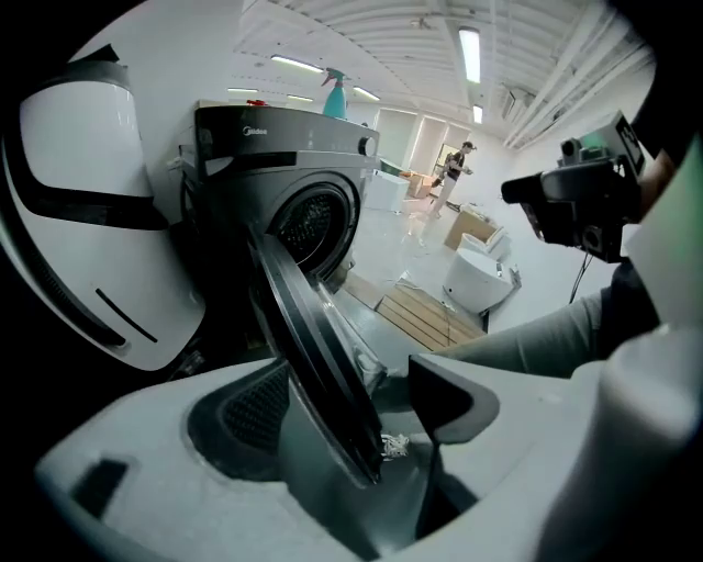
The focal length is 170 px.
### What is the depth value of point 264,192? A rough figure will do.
322 millimetres.

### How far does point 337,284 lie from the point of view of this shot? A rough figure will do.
993 millimetres.

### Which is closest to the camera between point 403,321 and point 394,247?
Point 403,321.

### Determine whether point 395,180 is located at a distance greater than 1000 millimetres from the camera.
Yep.

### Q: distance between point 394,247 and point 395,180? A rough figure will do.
1543 millimetres.

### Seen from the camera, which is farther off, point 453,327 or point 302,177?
Point 453,327.

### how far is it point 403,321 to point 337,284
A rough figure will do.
523 millimetres.

